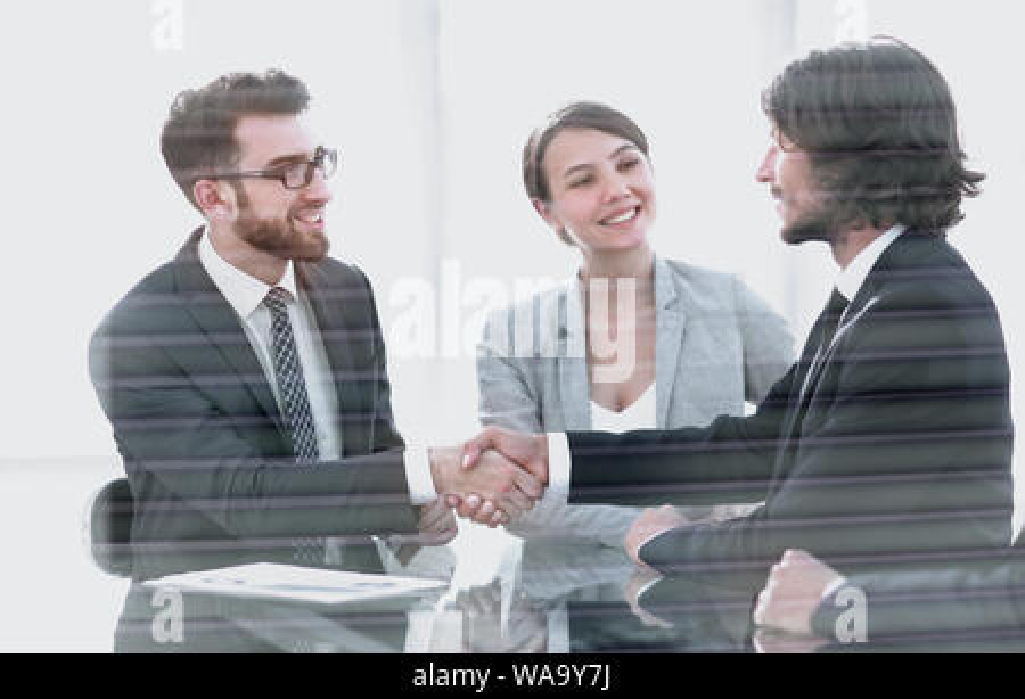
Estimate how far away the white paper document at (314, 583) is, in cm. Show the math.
Endpoints: (144, 583), (447, 585)
Real size ≈ 37.5 cm
Size in pixels = √((447 - 144)² + (585 - 583)²) = 303 px
Focal length ≈ 2340 px
Depth = focal length · real size / size in pixels = 2340 · 37.5 / 303 = 289.6 cm
